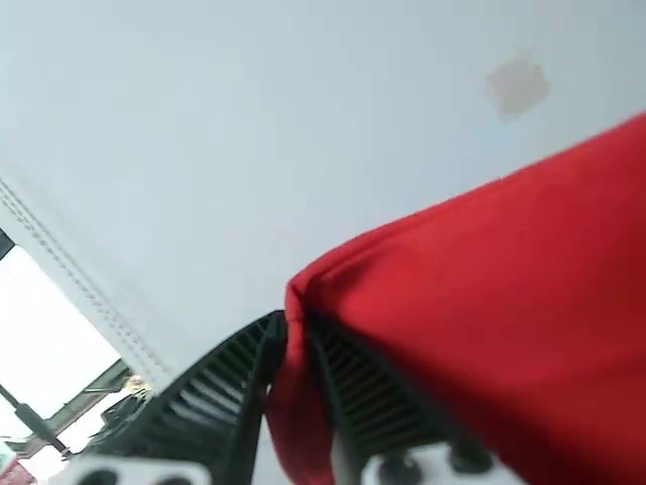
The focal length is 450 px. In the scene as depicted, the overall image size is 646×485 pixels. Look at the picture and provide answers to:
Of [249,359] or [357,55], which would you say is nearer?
[249,359]

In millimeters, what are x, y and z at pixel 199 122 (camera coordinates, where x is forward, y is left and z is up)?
(546, 147, 144)

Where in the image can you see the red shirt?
[485,334]

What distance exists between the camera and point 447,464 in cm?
7.4

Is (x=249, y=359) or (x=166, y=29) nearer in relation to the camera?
(x=249, y=359)

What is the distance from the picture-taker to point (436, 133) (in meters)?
0.543

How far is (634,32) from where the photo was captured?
1.719ft

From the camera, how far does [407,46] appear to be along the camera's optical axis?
0.532 m

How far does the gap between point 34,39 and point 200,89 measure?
0.201 metres

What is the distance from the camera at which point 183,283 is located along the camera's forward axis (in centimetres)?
56.9

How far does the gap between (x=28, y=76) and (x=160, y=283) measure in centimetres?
28.8

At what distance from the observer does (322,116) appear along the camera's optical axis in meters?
0.544

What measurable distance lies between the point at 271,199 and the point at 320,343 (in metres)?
0.451

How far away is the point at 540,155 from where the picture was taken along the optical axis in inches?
21.30

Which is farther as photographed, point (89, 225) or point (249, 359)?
point (89, 225)

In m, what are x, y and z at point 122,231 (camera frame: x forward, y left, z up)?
(0.559, 0.244, 0.014)

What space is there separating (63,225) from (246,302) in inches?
9.50

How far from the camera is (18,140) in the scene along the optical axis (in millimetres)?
546
